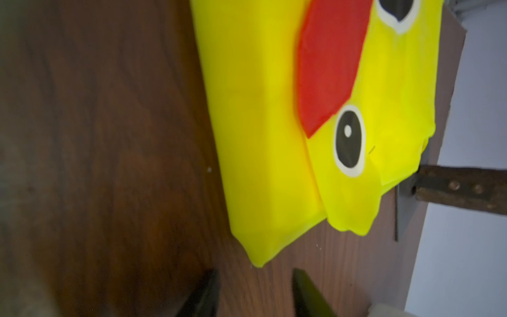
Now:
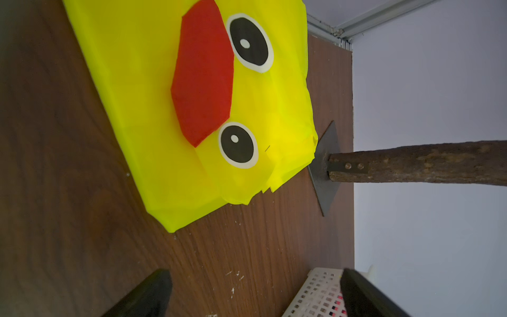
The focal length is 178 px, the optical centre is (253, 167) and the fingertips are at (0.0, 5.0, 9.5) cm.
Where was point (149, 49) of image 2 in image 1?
out of view
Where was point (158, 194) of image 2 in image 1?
[251, 207]
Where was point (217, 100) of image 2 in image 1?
[346, 68]
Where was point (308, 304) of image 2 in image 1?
out of view
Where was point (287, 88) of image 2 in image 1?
[419, 62]
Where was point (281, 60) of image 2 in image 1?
[422, 18]
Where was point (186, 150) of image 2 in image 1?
[297, 142]
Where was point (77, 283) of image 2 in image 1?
out of view
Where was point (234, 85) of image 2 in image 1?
[364, 47]
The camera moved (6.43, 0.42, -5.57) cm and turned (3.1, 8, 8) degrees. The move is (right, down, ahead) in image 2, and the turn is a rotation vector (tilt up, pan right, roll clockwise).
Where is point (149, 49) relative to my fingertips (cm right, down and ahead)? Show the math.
Match in image 1: out of view, so can't triangulate
Depth ≈ 13.3 cm
Right of the camera ≈ -7.8 cm
Down from the camera ≈ -8.3 cm
Offset = (right, down, depth) − fingertips = (-7.8, -8.3, 13.3) − (0.0, 5.0, 9.5) = (-7.8, -13.3, 3.8) cm
Between the fingers? no
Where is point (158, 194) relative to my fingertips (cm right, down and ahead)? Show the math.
Match in image 1: (251, 207)
Lens distortion: small
Without the rotation = (251, 207) rotated by (-3.1, -8, -8) degrees = (232, 219)
Disparity in x = 232 − 158 = 74 px
Pixels from centre = 232 − 253 = -21 px
Depth = (focal length × move right − pixels from centre × move ahead) ÷ disparity = (178 × 6.43 − (-21) × (-5.57)) ÷ 74 = (1144.54 − 116.97) ÷ 74 = 1027.57 ÷ 74 = 13.9 cm
Right of the camera ≈ -7.5 cm
Down from the camera ≈ 1.9 cm
Offset = (right, down, depth) − fingertips = (-7.5, 1.9, 13.9) − (0.0, 5.0, 9.5) = (-7.5, -3.1, 4.4) cm
Between the fingers? no
